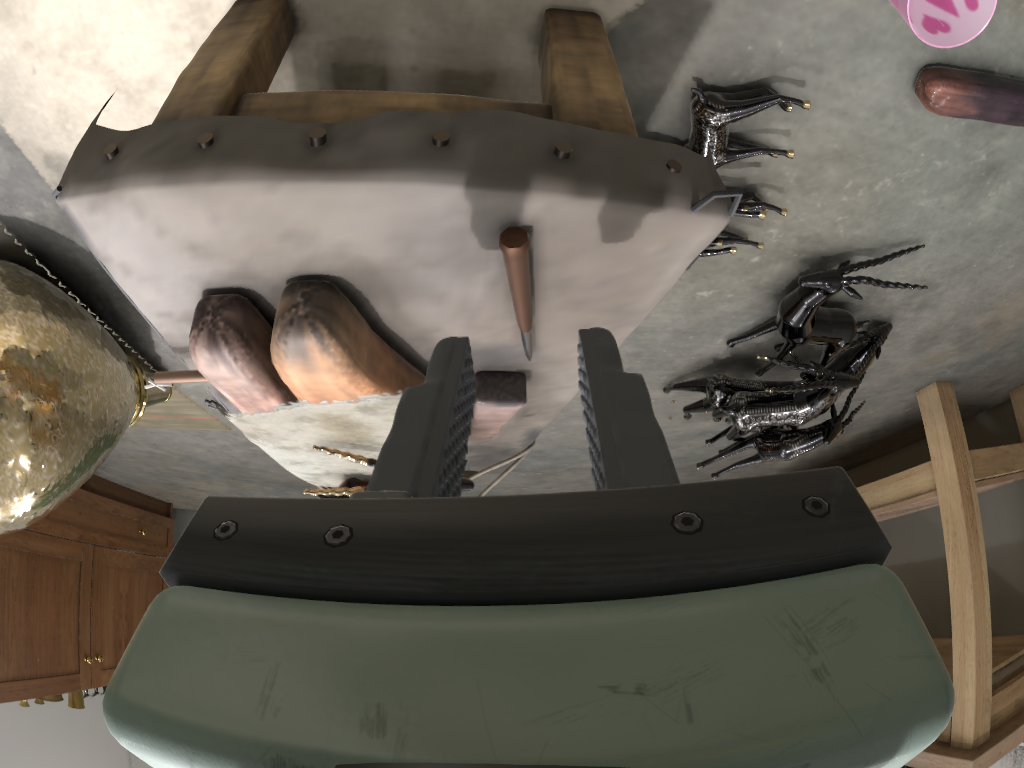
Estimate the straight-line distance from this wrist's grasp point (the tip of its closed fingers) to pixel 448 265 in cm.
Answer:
6.1

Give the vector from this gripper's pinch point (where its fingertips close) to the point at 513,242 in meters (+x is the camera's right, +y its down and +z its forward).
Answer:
(-0.004, -0.041, 0.012)

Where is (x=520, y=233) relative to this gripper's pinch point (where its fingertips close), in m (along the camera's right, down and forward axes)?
(-0.001, -0.045, 0.013)

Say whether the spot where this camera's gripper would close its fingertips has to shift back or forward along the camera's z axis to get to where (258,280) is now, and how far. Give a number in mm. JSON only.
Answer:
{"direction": "forward", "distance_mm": 37}

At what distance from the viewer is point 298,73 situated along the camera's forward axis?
0.291 m

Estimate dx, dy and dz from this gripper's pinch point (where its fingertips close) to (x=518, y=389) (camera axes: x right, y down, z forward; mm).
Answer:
(-1, 10, 131)

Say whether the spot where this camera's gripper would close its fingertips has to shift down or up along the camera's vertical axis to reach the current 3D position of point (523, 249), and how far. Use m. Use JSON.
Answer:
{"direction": "up", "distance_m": 0.039}

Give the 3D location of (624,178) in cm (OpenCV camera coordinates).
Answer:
(3.9, -7.2, 17.1)

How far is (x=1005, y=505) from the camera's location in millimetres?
1058

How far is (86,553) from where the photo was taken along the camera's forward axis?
4.758ft

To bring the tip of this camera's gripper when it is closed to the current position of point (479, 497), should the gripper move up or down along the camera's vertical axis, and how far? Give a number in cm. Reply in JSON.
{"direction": "down", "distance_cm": 2.5}

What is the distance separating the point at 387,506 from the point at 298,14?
0.319 metres

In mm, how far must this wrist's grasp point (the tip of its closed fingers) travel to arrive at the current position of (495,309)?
74

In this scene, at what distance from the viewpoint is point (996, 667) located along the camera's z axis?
2.370 feet

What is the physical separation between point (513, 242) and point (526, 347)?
0.090 metres

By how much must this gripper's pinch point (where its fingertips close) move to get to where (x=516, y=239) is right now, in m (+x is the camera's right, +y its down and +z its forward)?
(-0.003, -0.042, 0.012)

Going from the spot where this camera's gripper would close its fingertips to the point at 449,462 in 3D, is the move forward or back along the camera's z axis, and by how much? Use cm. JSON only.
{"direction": "back", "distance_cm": 4.6}

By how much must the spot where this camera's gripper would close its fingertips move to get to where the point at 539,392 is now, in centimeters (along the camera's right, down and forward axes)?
(1.3, 1.3, 17.2)

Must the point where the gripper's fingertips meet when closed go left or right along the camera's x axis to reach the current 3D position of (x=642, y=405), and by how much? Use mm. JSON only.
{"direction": "right", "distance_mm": 26}
